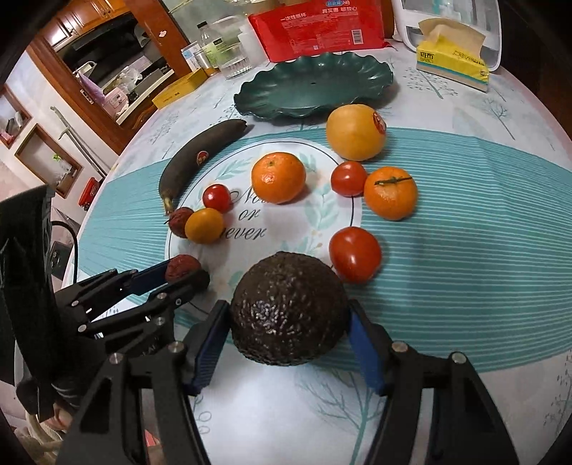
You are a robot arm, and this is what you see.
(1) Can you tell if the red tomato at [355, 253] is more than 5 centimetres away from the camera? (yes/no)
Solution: yes
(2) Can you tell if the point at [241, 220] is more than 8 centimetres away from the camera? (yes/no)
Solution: yes
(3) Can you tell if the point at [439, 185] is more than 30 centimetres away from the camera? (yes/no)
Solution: no
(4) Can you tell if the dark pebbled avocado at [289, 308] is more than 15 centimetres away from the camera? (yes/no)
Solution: no
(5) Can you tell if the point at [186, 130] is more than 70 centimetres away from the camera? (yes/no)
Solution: no
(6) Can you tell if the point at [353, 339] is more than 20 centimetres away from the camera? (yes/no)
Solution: no
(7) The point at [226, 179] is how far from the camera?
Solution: 22.8 centimetres.
